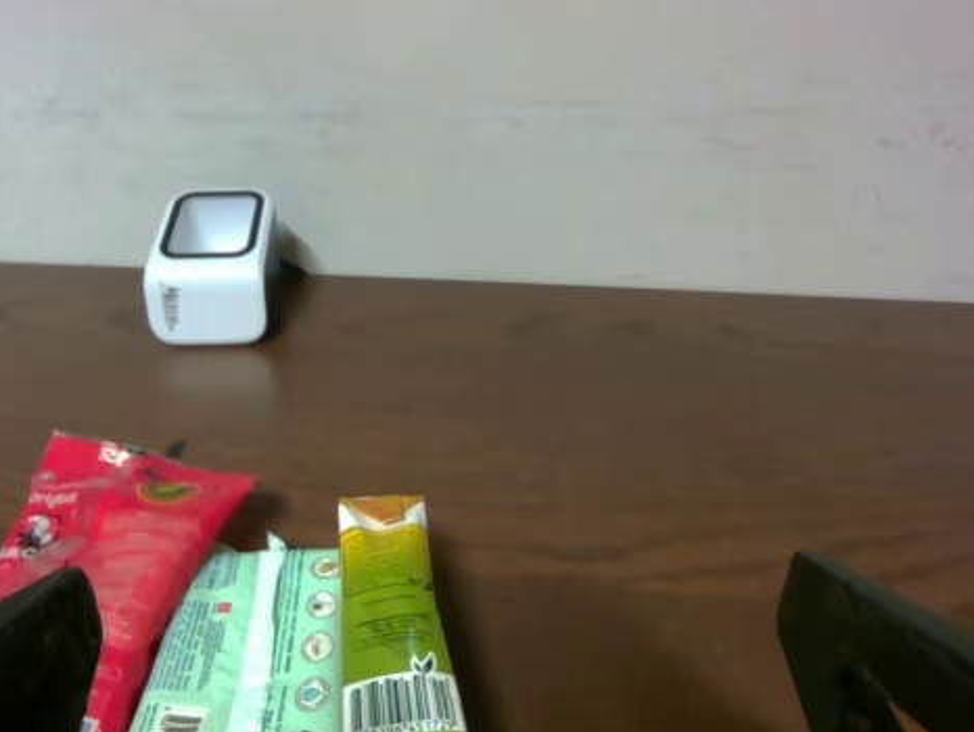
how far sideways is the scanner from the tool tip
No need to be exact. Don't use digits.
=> Sixteen centimetres left.
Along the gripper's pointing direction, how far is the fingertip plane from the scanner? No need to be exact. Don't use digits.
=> Forty centimetres.
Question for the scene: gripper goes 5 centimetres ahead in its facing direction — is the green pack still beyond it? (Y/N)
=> Y.
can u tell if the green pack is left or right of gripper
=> Left.
